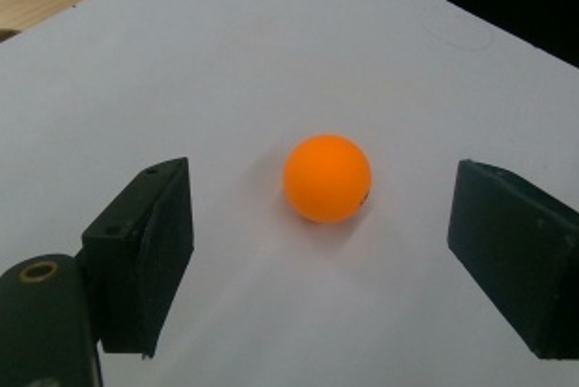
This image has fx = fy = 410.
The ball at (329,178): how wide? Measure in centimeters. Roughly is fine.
4 centimeters
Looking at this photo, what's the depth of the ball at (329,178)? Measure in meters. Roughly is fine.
0.17 meters
